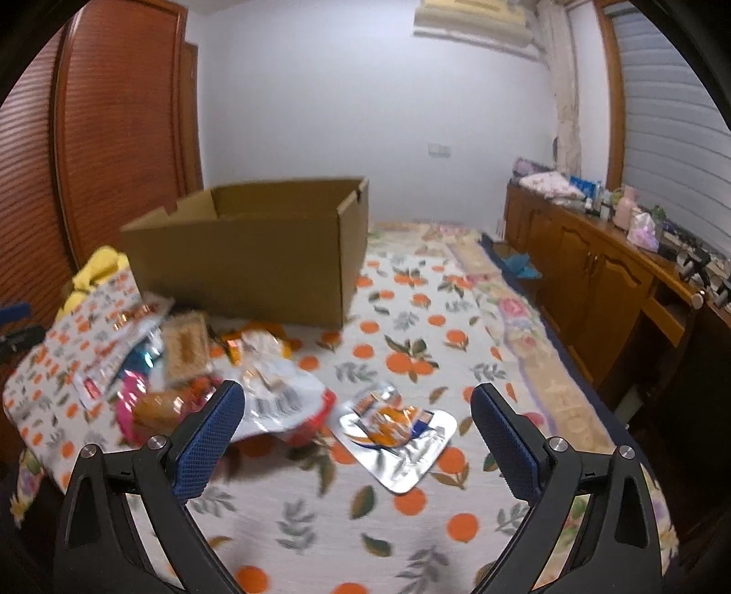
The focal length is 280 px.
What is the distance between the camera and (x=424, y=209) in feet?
6.874

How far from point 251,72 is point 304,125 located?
2.214 ft

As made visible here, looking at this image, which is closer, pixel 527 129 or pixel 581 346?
pixel 581 346

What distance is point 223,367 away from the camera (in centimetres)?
24.3

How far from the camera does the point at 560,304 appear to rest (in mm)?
1296

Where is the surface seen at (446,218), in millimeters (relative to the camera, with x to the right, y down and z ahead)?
(707, -678, 2116)

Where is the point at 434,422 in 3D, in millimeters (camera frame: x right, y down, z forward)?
(55, 86, 184)

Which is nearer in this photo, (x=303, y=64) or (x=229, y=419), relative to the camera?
(x=229, y=419)

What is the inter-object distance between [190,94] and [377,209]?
1.858 metres

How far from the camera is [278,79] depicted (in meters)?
1.565

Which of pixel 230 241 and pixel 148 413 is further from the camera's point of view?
pixel 230 241

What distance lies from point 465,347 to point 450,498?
6.12 inches

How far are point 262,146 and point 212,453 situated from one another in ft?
7.603

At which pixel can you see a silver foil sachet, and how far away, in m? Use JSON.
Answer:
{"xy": [397, 433], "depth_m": 0.176}

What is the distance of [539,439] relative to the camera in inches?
2.54

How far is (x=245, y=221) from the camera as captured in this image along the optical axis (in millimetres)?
236

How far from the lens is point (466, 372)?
0.236 m

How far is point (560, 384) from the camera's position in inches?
20.90
